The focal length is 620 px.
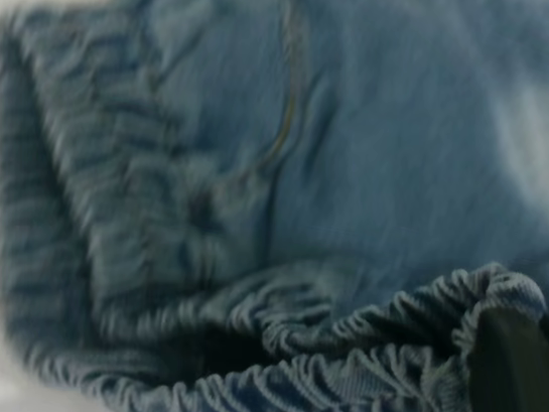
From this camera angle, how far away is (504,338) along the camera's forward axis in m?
0.109

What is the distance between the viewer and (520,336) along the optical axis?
110 mm

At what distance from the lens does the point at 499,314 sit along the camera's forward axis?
4.73 inches

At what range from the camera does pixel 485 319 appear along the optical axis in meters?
0.121

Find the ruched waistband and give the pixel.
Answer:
[300,372]
